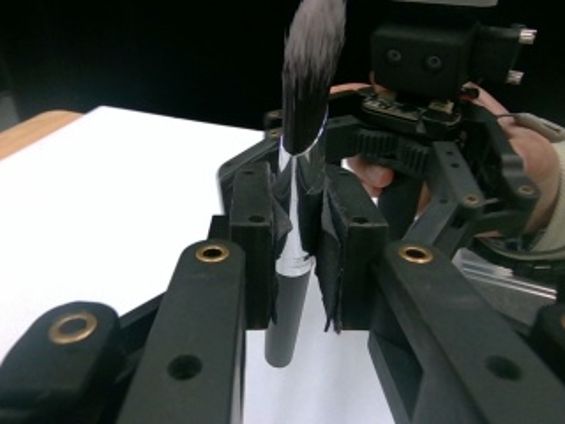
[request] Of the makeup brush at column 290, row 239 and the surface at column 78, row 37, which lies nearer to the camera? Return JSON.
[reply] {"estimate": "makeup brush at column 290, row 239"}
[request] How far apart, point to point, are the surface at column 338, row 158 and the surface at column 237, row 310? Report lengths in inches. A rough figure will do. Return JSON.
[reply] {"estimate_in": 6}
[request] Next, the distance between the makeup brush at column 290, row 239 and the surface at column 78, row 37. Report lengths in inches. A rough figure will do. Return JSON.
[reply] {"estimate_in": 50}
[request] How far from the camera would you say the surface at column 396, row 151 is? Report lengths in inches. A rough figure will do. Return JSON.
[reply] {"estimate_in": 8}
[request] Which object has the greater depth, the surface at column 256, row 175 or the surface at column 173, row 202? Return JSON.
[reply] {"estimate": "surface at column 173, row 202"}
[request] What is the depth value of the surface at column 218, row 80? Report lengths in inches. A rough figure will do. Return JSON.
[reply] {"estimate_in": 37}
